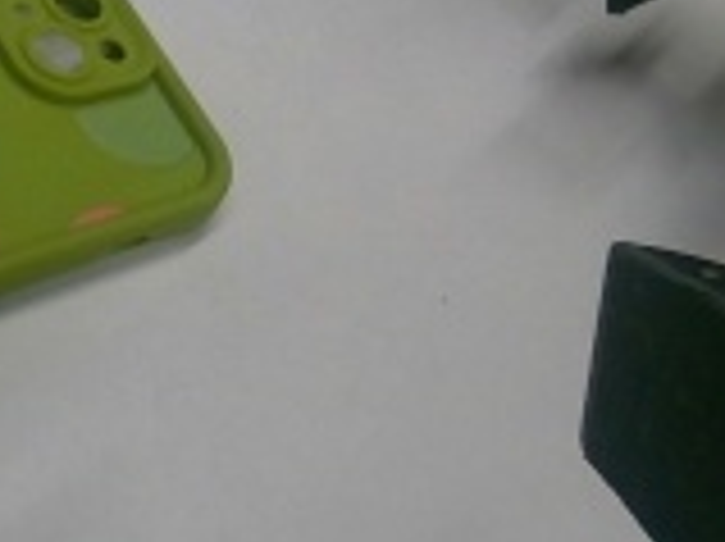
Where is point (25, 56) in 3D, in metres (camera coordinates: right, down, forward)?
(-0.075, -0.048, 0.211)

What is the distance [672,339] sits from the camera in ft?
0.32

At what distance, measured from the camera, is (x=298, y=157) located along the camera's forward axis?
264 millimetres

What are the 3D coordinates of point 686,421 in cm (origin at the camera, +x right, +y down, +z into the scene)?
(2.8, 1.3, 9.5)

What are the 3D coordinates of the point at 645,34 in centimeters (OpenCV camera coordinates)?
(10.3, -8.9, 40.1)

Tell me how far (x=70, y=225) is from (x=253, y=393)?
0.179 feet

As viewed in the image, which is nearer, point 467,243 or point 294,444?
point 294,444

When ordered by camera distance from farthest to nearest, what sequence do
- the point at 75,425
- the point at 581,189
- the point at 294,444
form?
the point at 581,189
the point at 294,444
the point at 75,425

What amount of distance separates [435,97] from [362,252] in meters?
0.07

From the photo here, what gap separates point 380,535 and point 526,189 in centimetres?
13.2

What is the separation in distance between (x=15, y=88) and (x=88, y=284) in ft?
0.15

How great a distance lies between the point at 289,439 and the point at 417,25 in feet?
0.54

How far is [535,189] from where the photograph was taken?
0.31m

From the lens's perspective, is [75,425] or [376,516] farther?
[376,516]

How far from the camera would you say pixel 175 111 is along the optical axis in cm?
23.1

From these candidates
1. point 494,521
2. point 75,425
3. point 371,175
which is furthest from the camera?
point 371,175

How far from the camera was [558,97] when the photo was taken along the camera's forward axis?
348 mm

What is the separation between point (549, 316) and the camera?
287 mm

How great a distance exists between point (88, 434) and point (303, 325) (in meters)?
0.06

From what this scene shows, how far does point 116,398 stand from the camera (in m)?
0.20

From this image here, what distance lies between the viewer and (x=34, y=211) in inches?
7.70

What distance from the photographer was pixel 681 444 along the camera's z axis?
0.314 ft
